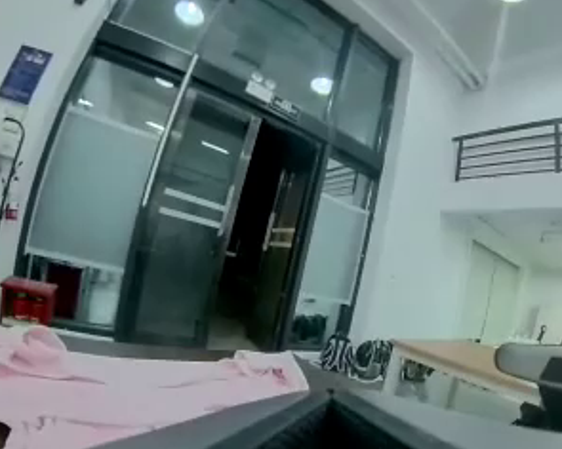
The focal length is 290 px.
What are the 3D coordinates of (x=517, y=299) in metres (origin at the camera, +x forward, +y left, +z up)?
(5.723, -5.959, -1.860)

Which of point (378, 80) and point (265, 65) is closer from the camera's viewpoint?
point (265, 65)

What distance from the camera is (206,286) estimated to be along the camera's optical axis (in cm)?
270.8

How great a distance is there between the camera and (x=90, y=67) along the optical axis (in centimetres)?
228.6

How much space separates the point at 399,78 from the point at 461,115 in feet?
4.363

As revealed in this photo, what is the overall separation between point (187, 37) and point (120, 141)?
1.281m

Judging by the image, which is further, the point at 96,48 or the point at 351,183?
the point at 351,183

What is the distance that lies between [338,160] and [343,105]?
2.532ft

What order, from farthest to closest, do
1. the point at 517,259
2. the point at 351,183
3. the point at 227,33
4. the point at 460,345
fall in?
the point at 517,259
the point at 351,183
the point at 227,33
the point at 460,345

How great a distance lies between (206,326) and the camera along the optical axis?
2.676 metres

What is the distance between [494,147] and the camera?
11.587ft

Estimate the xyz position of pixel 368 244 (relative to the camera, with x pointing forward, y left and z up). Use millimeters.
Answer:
(3550, -1112, -250)

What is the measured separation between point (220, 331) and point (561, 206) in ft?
14.155

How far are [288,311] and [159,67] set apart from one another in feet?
9.060

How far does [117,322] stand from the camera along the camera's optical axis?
2.290 meters

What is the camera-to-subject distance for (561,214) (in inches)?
103.92

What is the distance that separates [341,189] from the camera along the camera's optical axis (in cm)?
357.4

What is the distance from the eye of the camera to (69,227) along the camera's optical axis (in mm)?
2230

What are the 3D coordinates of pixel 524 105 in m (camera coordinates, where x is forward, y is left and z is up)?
(3.212, -3.487, 1.848)

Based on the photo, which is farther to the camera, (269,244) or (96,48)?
(269,244)

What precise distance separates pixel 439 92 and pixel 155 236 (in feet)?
14.649

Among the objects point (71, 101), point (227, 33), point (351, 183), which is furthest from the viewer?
point (351, 183)

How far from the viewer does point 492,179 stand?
10.892 feet
